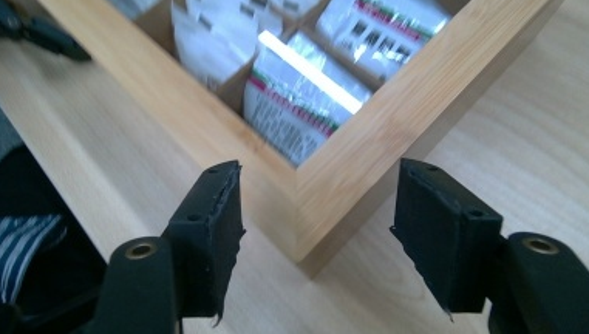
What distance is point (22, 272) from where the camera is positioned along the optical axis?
23.9cm

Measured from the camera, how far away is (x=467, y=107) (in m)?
0.205

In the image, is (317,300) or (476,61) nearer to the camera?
(476,61)

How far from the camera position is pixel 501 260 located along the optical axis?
0.068 m

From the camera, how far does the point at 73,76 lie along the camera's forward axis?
0.258 meters

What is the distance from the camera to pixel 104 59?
0.155 meters

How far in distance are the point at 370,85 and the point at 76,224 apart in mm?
284

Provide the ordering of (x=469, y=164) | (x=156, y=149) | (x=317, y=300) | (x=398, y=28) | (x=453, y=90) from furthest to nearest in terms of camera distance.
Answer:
1. (x=156, y=149)
2. (x=469, y=164)
3. (x=317, y=300)
4. (x=398, y=28)
5. (x=453, y=90)

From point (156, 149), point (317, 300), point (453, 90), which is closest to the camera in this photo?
point (453, 90)

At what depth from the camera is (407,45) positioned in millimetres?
151

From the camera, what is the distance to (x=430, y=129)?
131mm

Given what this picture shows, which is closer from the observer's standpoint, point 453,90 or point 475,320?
point 453,90

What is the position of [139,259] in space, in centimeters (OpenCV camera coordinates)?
(-2.9, 1.7, 6.3)

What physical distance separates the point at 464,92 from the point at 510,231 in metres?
0.100

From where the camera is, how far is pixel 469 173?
7.99 inches

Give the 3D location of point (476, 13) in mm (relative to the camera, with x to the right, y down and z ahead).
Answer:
(76, -64, 139)

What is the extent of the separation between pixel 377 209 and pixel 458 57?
9.7 centimetres

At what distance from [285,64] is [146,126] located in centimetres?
13.1

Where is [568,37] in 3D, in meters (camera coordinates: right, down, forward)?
(0.190, -0.090, 0.232)

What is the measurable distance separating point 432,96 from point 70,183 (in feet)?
0.749

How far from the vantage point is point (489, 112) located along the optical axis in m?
0.216

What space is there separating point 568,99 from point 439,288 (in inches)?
8.26

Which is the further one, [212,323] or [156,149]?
[156,149]
